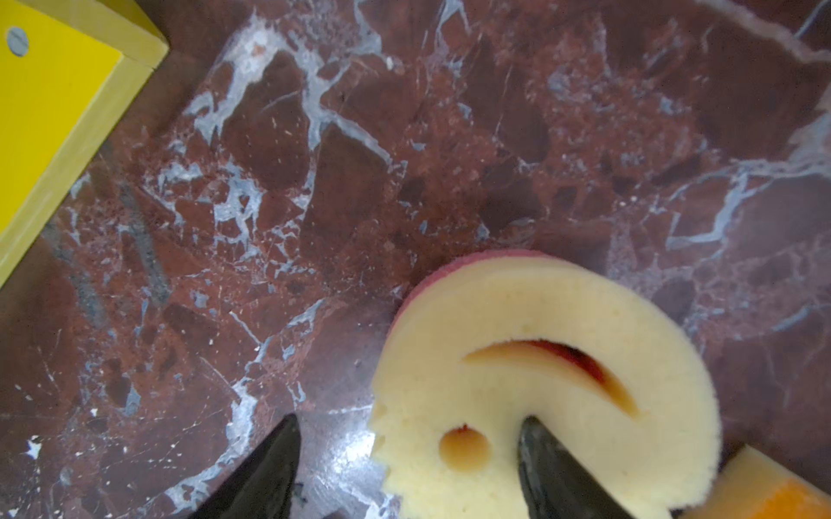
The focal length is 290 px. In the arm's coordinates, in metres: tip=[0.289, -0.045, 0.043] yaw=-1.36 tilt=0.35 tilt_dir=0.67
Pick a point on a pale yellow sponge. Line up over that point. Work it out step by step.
Pale yellow sponge: at (751, 492)
Spot straight below the gripper: (401, 428)
Gap right in the image: about 0.126 m
Gap up in the image: about -0.031 m
Image right, in the arm's axes = (cos(yaw), sin(yaw)) = (cos(-1.36), sin(-1.36)) = (0.209, -0.978)
Image up, in the arm's axes = (-sin(yaw), cos(yaw)) = (0.978, 0.209)
Move = gap right * image right + gap up * image up = 0.126 * (0.209, -0.978) + (-0.031) * (0.978, 0.209) = (-0.004, -0.130) m
New position = tip + move = (0.289, -0.045) + (-0.004, -0.130) = (0.285, -0.175) m
Distance to move = sqrt((-0.004)^2 + (-0.130)^2) = 0.130 m
Lined up before the move (within 0.02 m)? 0.130 >= 0.02, so no
